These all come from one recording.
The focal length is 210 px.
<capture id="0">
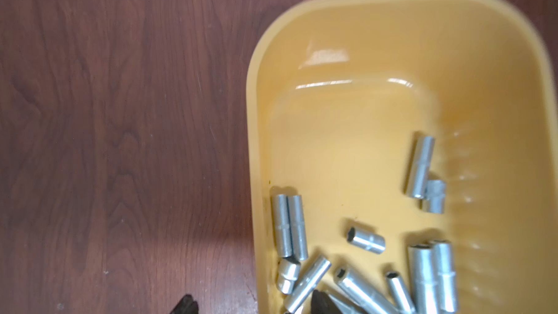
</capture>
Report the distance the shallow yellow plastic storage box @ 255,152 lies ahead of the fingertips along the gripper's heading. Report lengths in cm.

4.4 cm

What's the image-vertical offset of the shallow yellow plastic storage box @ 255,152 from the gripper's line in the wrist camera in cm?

Up: 4.9 cm

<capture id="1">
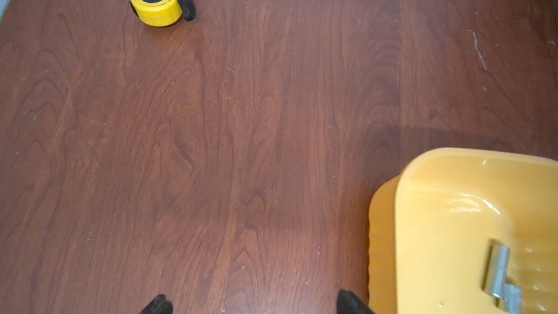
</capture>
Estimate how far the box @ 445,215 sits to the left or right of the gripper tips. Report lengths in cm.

Right: 19.9 cm

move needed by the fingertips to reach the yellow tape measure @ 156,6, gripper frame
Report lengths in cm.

Left: 12.0 cm, up: 14.7 cm and forward: 24.4 cm

